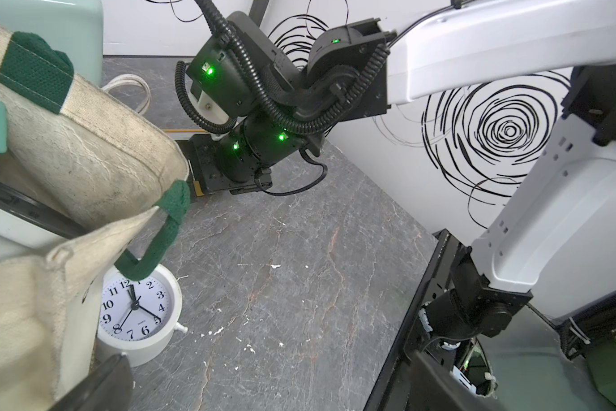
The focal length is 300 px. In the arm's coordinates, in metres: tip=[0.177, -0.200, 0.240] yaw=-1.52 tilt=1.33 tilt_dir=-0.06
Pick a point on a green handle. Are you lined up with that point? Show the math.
Green handle: pixel (134, 268)
Spot straight below the gripper: below the image
Gap right in the image ≈ -0.055 m
Gap up in the image ≈ 0.089 m
Image right, in the arm's axes = (cos(yaw), sin(yaw)) = (cos(-1.52), sin(-1.52)) = (0.051, -0.999)
Image up, in the arm's axes = (-sin(yaw), cos(yaw)) = (0.999, 0.051)
Move = gap right × image right + gap up × image up = -0.055 × (0.051, -0.999) + 0.089 × (0.999, 0.051) = (0.086, 0.059) m
Goal = tip + move = (0.177, -0.200) + (0.086, 0.059) = (0.263, -0.141) m
Distance to move = √(0.086² + 0.059²) = 0.104 m
Lined up (within 0.02 m)? 0.104 ≥ 0.02, so no
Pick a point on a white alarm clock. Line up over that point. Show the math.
White alarm clock: pixel (140, 306)
Spot straight below the gripper: below the image
Gap right in the image ≈ -0.044 m
Gap up in the image ≈ 0.112 m
Image right, in the arm's axes = (cos(yaw), sin(yaw)) = (cos(-1.52), sin(-1.52)) = (0.051, -0.999)
Image up, in the arm's axes = (-sin(yaw), cos(yaw)) = (0.999, 0.051)
Move = gap right × image right + gap up × image up = -0.044 × (0.051, -0.999) + 0.112 × (0.999, 0.051) = (0.110, 0.050) m
Goal = tip + move = (0.177, -0.200) + (0.110, 0.050) = (0.287, -0.150) m
Distance to move = √(0.110² + 0.050²) = 0.121 m
Already lined up (within 0.02 m)? 0.121 ≥ 0.02, so no
